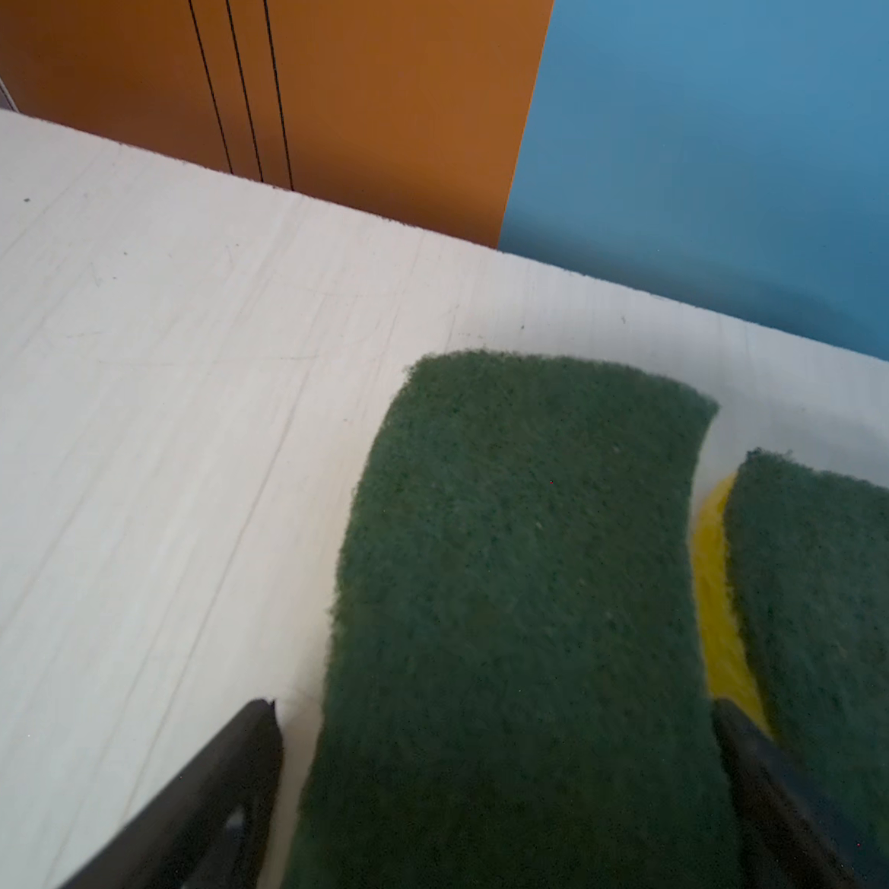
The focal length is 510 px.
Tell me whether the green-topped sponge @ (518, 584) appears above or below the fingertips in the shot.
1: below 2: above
2: above
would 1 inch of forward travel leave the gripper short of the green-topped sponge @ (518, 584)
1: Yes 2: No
2: No
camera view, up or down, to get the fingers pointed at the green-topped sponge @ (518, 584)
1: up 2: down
1: up
